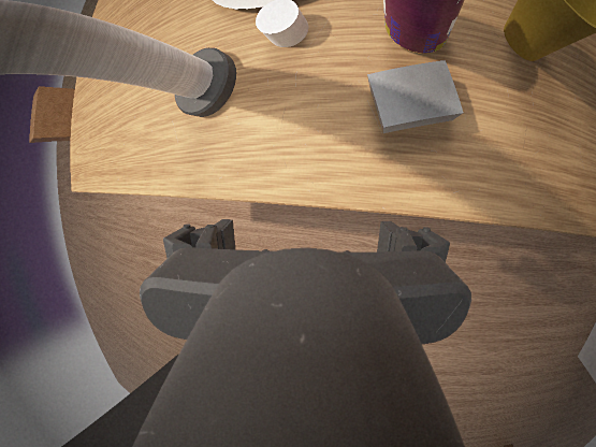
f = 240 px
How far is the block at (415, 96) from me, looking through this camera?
15.8 cm

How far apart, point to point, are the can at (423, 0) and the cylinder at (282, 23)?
13.7 cm

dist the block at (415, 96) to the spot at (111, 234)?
259.2 cm

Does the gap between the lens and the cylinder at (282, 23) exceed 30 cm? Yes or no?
No

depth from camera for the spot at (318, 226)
114.5 cm

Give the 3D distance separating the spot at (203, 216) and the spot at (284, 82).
128.1 cm

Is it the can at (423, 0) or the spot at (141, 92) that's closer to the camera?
The can at (423, 0)

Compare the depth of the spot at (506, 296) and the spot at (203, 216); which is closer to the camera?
The spot at (506, 296)

